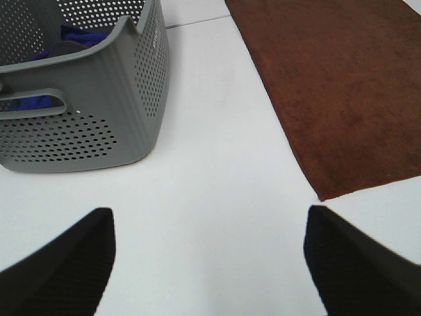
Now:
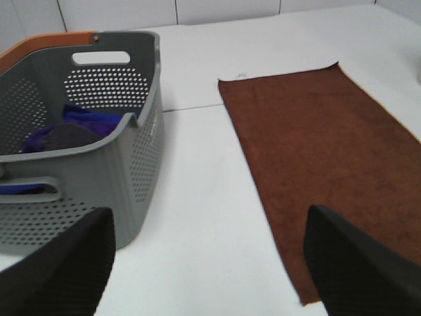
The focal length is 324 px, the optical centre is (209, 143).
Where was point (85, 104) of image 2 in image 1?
[82, 24]
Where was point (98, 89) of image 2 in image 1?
[93, 5]
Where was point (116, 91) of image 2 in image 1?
[112, 6]
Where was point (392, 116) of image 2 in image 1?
[417, 14]
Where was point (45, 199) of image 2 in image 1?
[51, 113]
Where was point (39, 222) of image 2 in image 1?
[51, 137]
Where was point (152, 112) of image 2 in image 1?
[153, 22]
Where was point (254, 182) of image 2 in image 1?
[268, 92]
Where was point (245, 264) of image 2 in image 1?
[261, 170]
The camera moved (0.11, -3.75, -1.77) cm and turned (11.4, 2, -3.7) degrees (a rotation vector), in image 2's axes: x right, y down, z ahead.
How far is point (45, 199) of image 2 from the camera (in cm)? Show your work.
In image 1: (51, 113)
Lens distortion: small
With the camera's turn undone = (51, 113) rotated by (-11.4, -2, 3.7) degrees = (37, 167)
Shift in y = 167 - 199 = -32 px
Pixels from centre = 167 - 143 = 24 px
Depth = (focal length · move down - pixels from centre · move ahead) / shift = (324 · (-3.75) - 24 · (-1.77)) / (-32) = (-1215 - (-42.48)) / (-32) = -1172.52 / (-32) = 36.6 cm
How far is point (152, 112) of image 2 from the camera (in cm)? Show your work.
In image 1: (153, 22)
Lens distortion: small
With the camera's turn undone = (153, 22) rotated by (-11.4, -2, 3.7) degrees = (150, 87)
Shift in y = 87 - 112 = -25 px
Pixels from centre = 87 - 143 = -56 px
Depth = (focal length · move down - pixels from centre · move ahead) / shift = (324 · (-3.75) - (-56) · (-1.77)) / (-25) = (-1215 - 99.12) / (-25) = -1314.12 / (-25) = 52.6 cm
